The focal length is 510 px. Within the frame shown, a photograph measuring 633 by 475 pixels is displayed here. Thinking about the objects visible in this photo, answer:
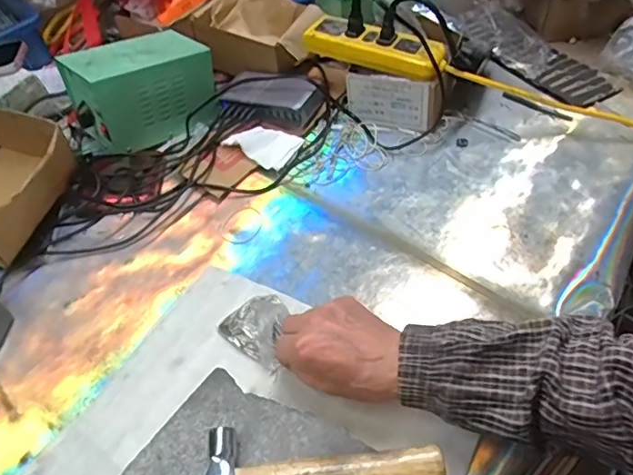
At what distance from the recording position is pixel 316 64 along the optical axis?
0.75 m

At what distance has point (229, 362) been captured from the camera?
0.46 metres

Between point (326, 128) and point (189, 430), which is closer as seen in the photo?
point (189, 430)

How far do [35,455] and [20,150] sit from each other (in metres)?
0.36

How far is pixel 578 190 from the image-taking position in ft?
1.87

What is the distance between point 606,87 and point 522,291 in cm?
36.0

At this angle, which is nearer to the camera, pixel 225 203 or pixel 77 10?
pixel 225 203

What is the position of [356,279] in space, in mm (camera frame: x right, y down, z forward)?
(39, 41, 505)

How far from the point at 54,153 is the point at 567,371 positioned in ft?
1.70

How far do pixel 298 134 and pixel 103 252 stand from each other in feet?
0.91

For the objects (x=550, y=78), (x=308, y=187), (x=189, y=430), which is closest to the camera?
(x=189, y=430)

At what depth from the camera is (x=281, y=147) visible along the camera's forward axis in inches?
25.36

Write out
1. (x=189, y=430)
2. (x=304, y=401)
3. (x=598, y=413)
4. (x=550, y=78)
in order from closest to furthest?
(x=598, y=413) < (x=189, y=430) < (x=304, y=401) < (x=550, y=78)

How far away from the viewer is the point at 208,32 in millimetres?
741

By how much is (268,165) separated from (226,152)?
56 mm

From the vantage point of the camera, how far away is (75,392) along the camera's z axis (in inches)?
17.84

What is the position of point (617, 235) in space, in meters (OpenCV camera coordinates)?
(0.312, -0.002, 0.530)

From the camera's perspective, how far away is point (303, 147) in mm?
657

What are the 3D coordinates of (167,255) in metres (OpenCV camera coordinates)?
(-0.157, 0.019, 0.547)

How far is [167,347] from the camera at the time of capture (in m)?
0.47

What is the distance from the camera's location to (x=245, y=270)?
524mm

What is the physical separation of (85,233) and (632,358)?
53.4 cm

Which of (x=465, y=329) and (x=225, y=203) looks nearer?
(x=465, y=329)
